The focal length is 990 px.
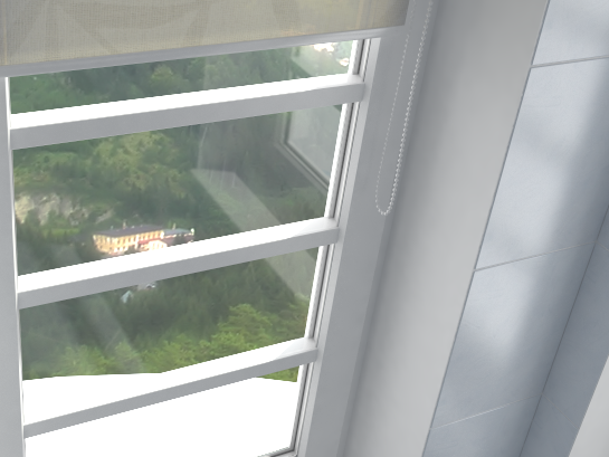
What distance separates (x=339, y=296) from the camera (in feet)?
5.53

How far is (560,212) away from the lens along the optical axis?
1.55m

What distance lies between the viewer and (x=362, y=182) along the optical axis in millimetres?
1569

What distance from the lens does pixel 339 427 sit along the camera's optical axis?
189cm

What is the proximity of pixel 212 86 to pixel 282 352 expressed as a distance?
1.81 feet

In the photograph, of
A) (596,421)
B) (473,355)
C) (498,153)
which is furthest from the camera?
(596,421)

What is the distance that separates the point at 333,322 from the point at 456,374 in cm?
23

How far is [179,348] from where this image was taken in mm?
1584

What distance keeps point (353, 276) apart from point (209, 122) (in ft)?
1.43

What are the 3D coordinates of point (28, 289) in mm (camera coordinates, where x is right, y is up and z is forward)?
(-387, -86, 1371)

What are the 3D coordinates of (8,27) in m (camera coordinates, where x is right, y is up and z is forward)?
(-0.34, 0.23, 1.13)

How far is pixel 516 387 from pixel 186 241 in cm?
67

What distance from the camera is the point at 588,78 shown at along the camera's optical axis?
4.63 ft

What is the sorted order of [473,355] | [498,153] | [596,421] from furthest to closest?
[596,421]
[473,355]
[498,153]

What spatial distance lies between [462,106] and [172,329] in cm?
56

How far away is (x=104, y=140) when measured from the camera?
1.31 m

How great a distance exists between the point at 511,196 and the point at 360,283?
0.34m

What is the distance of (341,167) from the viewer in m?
1.55

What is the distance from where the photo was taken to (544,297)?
165cm

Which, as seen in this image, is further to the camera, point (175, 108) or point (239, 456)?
point (239, 456)

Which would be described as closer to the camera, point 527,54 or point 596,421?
point 527,54

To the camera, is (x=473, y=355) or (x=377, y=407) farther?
(x=377, y=407)

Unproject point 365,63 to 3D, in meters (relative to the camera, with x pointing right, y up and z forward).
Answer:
(0.09, 0.24, 1.46)
